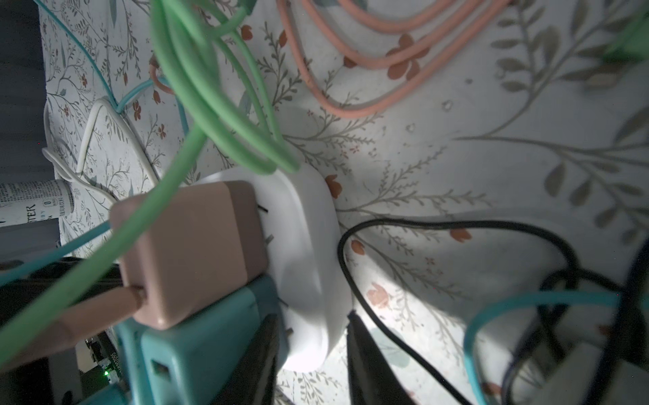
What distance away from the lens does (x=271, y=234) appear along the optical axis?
10.3 cm

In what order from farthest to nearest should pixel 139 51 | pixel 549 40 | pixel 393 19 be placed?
pixel 139 51 → pixel 393 19 → pixel 549 40

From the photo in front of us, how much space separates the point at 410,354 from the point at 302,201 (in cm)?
8.5

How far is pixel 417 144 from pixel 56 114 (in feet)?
1.67

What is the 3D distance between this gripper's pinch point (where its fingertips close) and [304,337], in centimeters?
1.3

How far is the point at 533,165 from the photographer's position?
3.00 inches

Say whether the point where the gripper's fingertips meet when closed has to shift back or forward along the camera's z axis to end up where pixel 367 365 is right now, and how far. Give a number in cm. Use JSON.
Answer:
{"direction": "back", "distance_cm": 2.8}

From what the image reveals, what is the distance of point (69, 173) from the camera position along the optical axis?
0.31m

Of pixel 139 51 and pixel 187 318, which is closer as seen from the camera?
pixel 187 318

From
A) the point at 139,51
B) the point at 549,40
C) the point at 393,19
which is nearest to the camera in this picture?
the point at 549,40

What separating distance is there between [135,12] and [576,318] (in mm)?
318

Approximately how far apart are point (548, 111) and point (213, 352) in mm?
133

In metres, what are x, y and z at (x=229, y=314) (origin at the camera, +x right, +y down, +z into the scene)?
(-0.031, 0.041, 0.085)

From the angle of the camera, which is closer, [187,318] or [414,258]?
[187,318]

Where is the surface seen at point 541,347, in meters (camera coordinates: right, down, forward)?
(0.082, 0.051, 0.082)

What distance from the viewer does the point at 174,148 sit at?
19.0 centimetres

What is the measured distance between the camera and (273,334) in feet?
0.27

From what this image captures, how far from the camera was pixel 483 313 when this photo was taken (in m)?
0.08

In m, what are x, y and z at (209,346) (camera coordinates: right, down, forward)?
(-0.035, 0.047, 0.077)

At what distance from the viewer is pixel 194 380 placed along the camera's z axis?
72mm

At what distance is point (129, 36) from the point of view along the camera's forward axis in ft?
0.66

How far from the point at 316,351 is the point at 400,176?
0.08 metres

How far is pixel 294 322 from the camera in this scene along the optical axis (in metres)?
0.10

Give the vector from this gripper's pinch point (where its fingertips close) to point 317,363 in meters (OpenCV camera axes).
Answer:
(0.003, 0.020, 0.009)

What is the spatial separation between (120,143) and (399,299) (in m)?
0.30

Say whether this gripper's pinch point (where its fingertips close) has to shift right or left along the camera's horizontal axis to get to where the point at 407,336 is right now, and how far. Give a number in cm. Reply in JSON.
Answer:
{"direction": "right", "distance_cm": 4.6}
